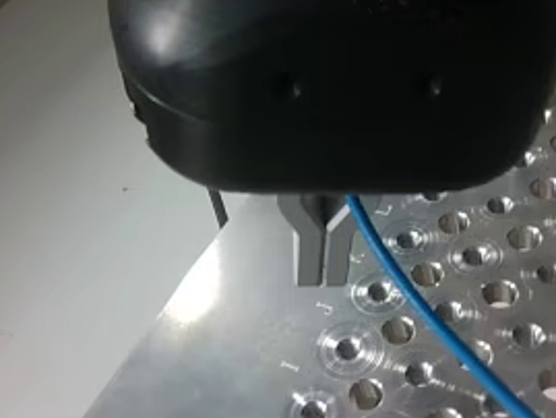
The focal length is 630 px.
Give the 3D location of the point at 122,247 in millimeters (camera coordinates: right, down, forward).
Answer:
(-313, 77, 1266)

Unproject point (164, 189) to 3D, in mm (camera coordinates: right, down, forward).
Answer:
(-244, -42, 1350)

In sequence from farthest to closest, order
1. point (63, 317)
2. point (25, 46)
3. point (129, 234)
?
point (25, 46) → point (129, 234) → point (63, 317)

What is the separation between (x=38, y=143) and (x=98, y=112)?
0.17 m

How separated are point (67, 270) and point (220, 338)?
116.3cm

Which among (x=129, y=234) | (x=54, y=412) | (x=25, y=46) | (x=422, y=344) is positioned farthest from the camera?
(x=25, y=46)

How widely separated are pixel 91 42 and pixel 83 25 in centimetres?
14.2

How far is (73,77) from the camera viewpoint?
1818 mm

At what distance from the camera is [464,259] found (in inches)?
6.96

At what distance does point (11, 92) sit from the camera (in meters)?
1.87

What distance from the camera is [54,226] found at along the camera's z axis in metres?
1.37

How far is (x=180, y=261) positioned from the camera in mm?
1190

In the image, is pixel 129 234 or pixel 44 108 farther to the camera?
pixel 44 108

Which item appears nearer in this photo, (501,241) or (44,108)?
(501,241)

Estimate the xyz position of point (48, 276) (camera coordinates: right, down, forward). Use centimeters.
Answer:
(-46.5, 13.7, 126.9)

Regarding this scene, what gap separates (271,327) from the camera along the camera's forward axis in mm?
179

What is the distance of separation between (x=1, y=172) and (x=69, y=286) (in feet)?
1.67

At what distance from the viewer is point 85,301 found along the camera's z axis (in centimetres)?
119.4

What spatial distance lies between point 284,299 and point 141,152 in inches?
52.56

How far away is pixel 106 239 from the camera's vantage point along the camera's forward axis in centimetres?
129.6

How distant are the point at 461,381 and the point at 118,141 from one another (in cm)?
145.3

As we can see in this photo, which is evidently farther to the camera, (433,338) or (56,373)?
(56,373)

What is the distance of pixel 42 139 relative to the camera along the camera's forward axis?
1.63 metres
